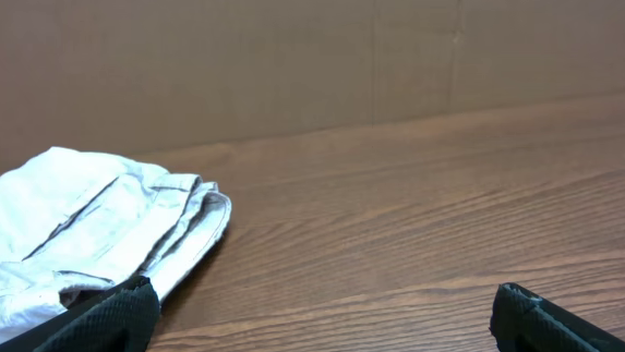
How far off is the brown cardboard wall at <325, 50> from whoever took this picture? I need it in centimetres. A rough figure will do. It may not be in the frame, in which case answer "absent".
57 cm
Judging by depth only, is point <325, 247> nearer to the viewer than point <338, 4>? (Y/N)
Y
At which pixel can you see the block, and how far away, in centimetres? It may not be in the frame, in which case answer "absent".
absent
